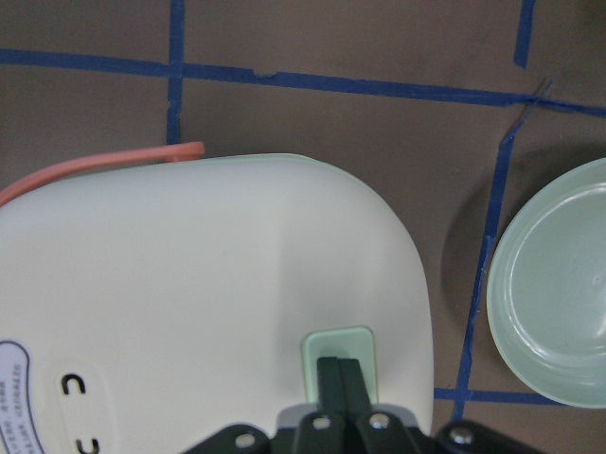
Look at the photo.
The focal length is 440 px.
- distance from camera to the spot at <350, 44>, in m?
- 0.309 m
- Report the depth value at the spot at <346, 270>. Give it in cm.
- 15.6 cm
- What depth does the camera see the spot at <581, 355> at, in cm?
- 35.2 cm
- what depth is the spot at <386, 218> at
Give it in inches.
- 6.5 in
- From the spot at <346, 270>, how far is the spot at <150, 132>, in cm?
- 22.2 cm
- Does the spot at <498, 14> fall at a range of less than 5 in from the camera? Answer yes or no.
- no
